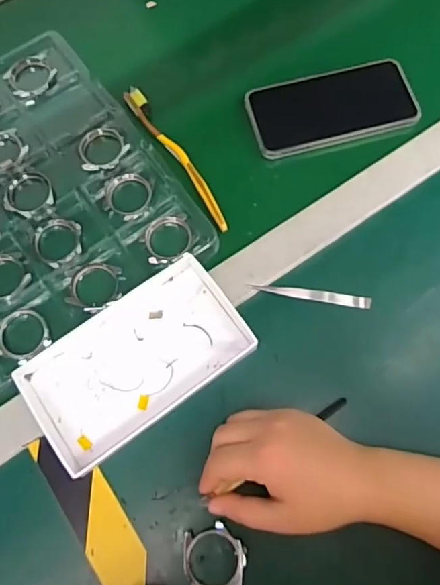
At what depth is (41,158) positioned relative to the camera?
0.51 metres

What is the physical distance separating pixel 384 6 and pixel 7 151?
71.2cm

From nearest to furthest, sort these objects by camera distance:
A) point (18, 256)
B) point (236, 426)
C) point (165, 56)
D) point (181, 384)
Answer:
point (236, 426)
point (181, 384)
point (18, 256)
point (165, 56)

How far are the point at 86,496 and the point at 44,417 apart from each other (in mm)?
70

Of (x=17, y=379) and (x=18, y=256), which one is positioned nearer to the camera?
(x=17, y=379)

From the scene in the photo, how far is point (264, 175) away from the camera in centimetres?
49.0

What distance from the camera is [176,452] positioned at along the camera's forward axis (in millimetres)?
410

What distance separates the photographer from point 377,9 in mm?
870

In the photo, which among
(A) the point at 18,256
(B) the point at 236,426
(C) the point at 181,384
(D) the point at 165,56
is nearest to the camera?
(B) the point at 236,426

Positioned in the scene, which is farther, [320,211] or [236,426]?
[320,211]

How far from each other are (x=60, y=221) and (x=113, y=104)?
13.8cm

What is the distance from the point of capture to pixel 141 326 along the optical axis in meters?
0.44

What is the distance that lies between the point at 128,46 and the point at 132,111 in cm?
36.3

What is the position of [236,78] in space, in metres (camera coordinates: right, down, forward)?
(0.029, -0.381, 0.889)

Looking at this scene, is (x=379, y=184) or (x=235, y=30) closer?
(x=379, y=184)

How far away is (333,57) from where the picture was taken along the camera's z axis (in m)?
0.90

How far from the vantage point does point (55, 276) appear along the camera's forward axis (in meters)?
0.46

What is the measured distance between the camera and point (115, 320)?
436mm

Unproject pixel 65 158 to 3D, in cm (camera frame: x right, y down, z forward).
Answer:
(-15.6, -13.5, 50.7)

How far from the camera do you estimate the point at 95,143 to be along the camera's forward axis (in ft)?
1.66

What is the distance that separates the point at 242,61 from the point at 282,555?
774 mm

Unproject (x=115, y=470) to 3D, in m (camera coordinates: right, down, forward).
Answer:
(-0.083, 0.142, 0.407)

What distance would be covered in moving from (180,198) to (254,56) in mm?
537
